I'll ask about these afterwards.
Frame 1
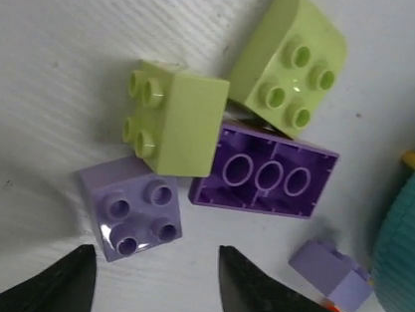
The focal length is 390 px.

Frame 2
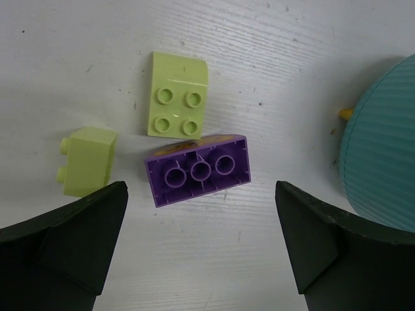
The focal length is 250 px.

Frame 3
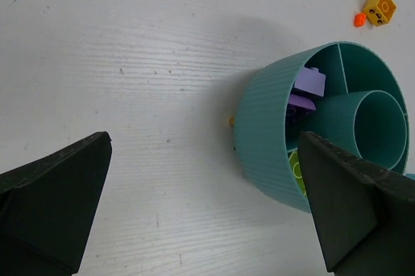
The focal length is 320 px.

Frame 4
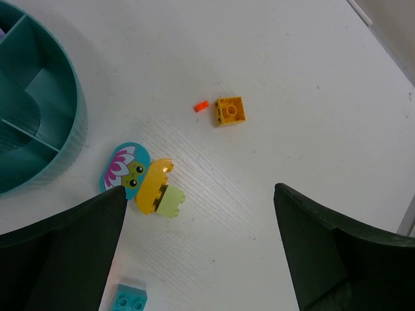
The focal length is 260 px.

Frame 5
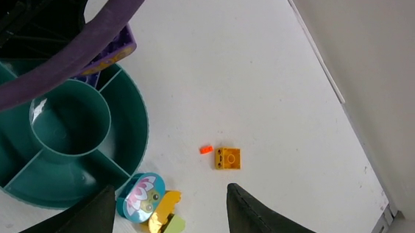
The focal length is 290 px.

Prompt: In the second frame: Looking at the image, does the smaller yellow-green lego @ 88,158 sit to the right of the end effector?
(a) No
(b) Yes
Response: (a) No

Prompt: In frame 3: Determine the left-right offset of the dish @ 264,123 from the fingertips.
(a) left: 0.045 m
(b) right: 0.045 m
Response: (b) right: 0.045 m

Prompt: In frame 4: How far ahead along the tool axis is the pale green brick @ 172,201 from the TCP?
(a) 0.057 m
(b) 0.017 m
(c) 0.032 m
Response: (a) 0.057 m

